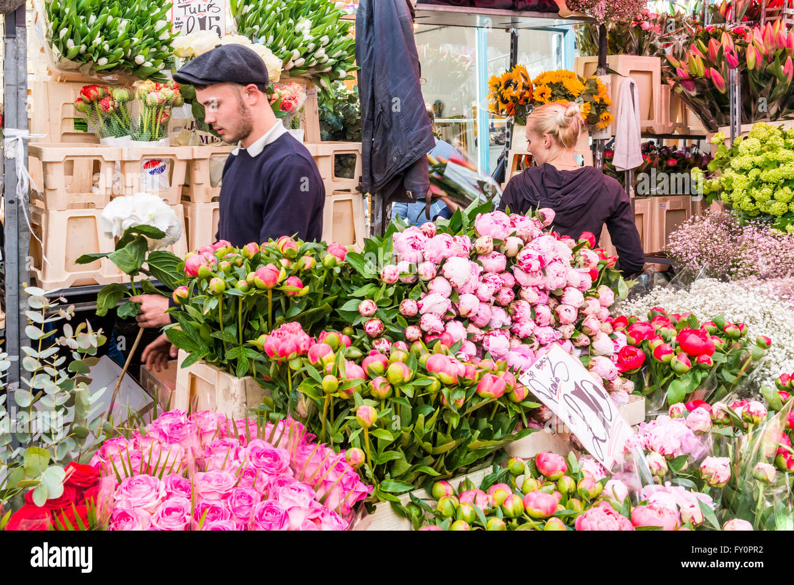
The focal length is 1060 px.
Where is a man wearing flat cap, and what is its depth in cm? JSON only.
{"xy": [250, 169], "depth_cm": 295.9}
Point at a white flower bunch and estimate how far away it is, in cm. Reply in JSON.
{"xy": [214, 40], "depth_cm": 331.5}
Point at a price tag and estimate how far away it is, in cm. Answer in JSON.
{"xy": [579, 404], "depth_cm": 201.9}
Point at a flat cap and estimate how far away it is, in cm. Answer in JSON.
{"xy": [225, 68], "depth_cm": 283.7}
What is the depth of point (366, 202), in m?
3.82
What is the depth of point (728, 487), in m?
2.04
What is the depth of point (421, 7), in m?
3.84
